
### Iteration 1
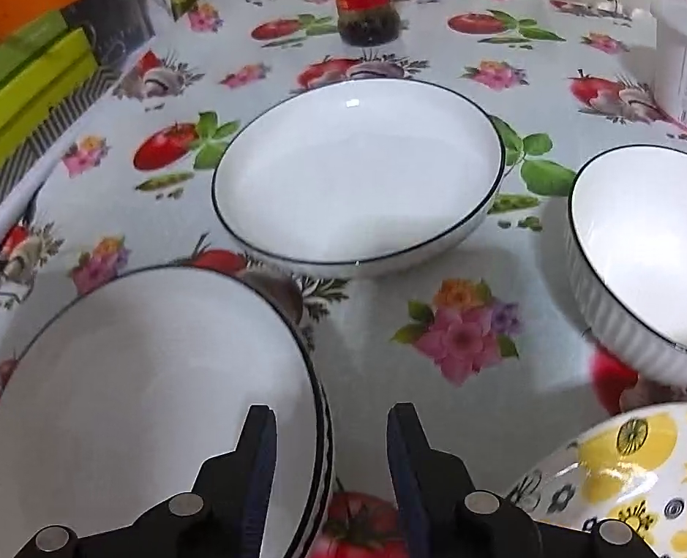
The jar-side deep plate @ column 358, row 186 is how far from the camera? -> Looks like 28 cm.

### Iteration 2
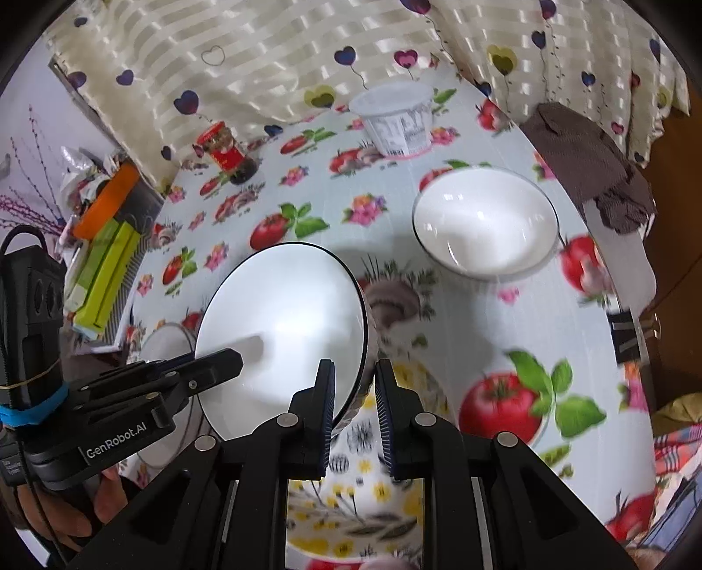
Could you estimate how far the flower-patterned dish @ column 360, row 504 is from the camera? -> Somewhere near 16 cm.
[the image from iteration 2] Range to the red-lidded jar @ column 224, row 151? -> Around 41 cm.

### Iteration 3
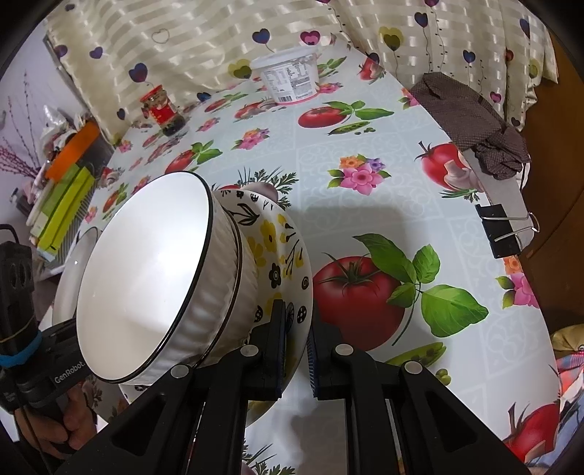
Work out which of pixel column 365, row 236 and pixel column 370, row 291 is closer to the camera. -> Pixel column 370, row 291.
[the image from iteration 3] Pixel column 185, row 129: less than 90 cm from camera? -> yep
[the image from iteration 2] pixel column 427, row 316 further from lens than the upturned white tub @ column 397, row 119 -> nope
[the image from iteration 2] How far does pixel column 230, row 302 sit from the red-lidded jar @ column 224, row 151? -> The distance is about 40 cm.
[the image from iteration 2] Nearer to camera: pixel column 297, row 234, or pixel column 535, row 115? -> Should be pixel column 297, row 234.
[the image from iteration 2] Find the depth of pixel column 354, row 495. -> Roughly 17 cm from the viewpoint.
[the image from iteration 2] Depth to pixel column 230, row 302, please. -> Approximately 16 cm.
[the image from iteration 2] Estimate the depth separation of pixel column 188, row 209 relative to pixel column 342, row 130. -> Roughly 10 cm farther from the camera.
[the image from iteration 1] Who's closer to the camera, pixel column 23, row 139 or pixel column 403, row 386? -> Pixel column 403, row 386 is nearer.
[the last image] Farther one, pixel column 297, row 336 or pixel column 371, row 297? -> The farther one is pixel column 371, row 297.
